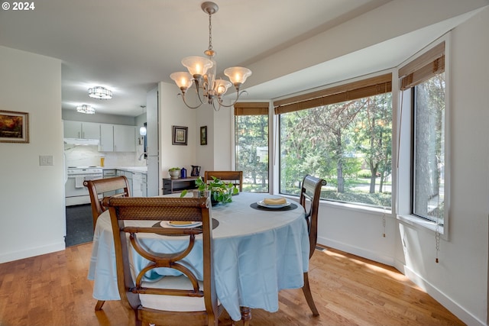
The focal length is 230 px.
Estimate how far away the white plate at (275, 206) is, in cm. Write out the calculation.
Edge pixels: (256, 204), (289, 205)
True span ≈ 24.3 cm
Apparent span = √((289 - 256)² + (205 - 204)²) = 33 px
Depth = focal length × true span / apparent span = 230 × 24.3 / 33 = 169.4 cm
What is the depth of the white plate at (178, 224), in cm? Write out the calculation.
Edge pixels: (159, 224), (201, 224)
True span ≈ 21.8 cm
Apparent span = 201 - 159 = 42 px
Depth = focal length × true span / apparent span = 230 × 21.8 / 42 = 119.4 cm
